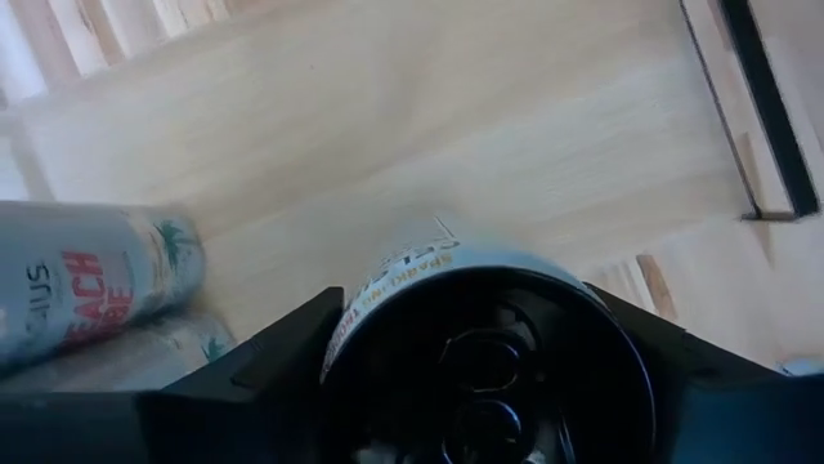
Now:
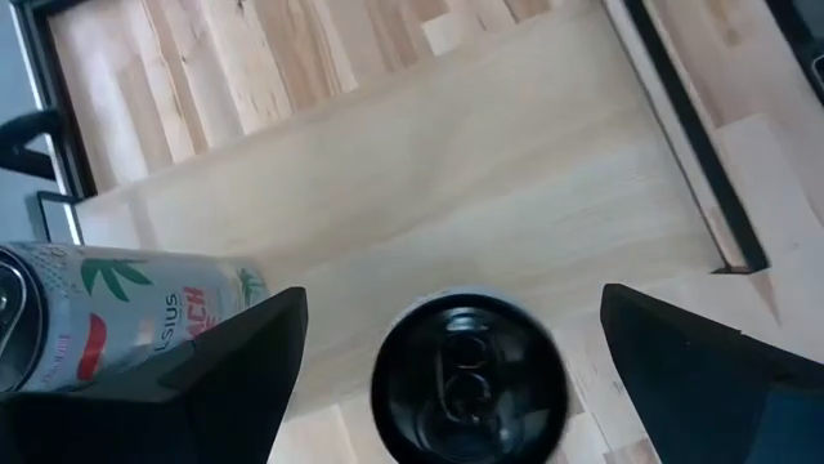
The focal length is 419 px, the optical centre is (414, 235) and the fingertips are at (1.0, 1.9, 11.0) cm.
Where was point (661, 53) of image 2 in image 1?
out of view
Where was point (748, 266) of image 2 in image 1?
[794, 211]
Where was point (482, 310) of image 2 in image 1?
[510, 291]
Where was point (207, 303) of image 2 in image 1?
[107, 271]
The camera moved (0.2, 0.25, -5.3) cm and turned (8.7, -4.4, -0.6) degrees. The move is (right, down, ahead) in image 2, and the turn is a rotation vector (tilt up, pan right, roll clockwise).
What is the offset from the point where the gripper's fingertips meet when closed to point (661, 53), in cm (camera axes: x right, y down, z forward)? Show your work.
In image 1: out of view, so can't triangulate
Depth ≈ 23.5 cm
Right of the camera ≈ 14.0 cm
Down from the camera ≈ -10.3 cm
From the fingertips = (right, down, depth) − fingertips = (14.0, -10.3, 23.5) − (1.0, 1.9, 11.0) = (13.0, -12.2, 12.5) cm
Between the fingers? no
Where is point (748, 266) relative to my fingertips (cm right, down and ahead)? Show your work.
In image 1: (794, 211)
Lens distortion: small
With the camera's turn undone = (794, 211) rotated by (-8.7, 4.4, 0.6) degrees = (859, 280)
Disparity in x = 859 − 748 = 111 px
Pixels from centre = 859 − 414 = 445 px
Depth = (focal length × move right − pixels from centre × move ahead) / disparity = (419 × 0.2 − 445 × (-5.3)) / 111 = (83.8 − (-2358.5)) / 111 = 2442.3 / 111 = 22.0 cm
Right of the camera ≈ 17.8 cm
Down from the camera ≈ 1.6 cm
From the fingertips = (right, down, depth) − fingertips = (17.8, 1.6, 22.0) − (1.0, 1.9, 11.0) = (16.8, -0.3, 11.0) cm
Between the fingers? no
